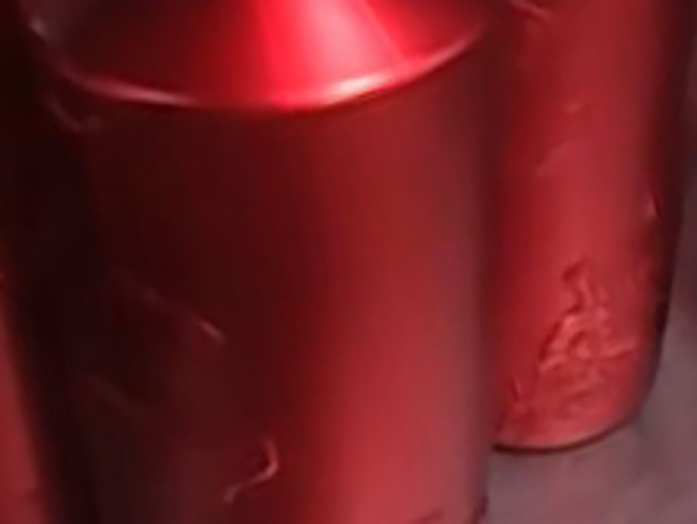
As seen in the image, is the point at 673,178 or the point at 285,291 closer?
the point at 285,291

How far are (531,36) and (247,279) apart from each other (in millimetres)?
112

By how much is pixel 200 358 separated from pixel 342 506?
3.9 cm

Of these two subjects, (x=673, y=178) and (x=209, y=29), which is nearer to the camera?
(x=209, y=29)

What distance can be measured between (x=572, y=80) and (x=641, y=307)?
0.254ft

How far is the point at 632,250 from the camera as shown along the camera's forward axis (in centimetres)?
42.4

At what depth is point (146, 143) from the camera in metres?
0.279

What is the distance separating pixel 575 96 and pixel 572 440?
4.30 inches

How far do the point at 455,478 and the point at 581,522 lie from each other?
116 mm

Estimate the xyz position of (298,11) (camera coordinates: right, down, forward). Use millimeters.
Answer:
(-8, -38, 265)

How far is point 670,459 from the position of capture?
1.500 ft

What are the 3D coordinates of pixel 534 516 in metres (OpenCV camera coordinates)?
(0.047, 0.063, 0.441)

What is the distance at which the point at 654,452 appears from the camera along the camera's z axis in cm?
45.9

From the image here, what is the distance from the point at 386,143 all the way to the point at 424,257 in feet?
0.086

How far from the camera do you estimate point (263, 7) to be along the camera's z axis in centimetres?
26.4

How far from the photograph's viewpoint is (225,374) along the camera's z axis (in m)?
0.305

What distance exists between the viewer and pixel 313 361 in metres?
0.298

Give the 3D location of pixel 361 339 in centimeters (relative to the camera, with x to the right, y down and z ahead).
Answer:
(0.2, 1.3, 29.7)

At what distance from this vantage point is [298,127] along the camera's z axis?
0.267 meters

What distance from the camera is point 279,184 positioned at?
27.3 cm
